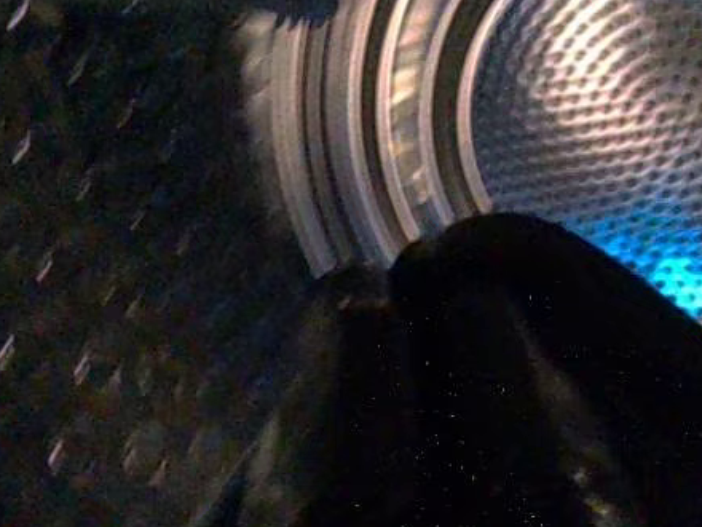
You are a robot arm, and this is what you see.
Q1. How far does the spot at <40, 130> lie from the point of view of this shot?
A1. Around 342 millimetres.

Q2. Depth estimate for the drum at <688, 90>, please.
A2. Around 434 millimetres.

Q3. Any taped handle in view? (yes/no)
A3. No.

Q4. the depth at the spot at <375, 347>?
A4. Around 71 millimetres.

